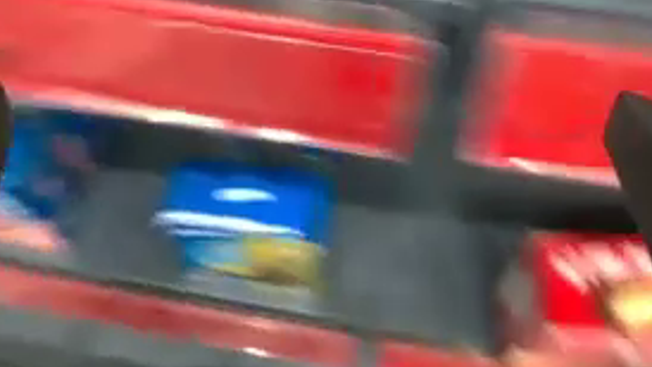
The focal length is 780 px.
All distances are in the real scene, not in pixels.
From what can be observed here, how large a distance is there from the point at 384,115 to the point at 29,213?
36.2 cm

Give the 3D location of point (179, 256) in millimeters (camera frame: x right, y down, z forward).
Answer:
(-111, 55, 580)

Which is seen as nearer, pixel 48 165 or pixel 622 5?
pixel 622 5

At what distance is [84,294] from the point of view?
0.58m

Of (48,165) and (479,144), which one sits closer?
(479,144)

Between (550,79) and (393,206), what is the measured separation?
0.40 metres

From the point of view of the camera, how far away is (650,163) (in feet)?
0.39

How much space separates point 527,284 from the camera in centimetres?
51.0

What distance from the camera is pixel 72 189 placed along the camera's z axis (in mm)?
583

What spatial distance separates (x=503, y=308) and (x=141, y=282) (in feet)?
0.86

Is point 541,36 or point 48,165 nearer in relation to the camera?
point 541,36

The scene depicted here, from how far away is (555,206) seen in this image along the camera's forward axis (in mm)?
615

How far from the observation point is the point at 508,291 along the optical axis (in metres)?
0.54

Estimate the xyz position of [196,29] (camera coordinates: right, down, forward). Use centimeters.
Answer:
(-3.6, -4.3, 21.1)

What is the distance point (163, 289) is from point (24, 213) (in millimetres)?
119

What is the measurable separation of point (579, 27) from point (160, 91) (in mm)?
119

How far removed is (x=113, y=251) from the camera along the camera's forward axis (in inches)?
22.83

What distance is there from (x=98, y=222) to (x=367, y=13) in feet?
1.40

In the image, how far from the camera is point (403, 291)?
0.59 m

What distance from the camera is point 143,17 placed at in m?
0.21

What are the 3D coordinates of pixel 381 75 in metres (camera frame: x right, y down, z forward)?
(0.015, -0.030, 0.216)
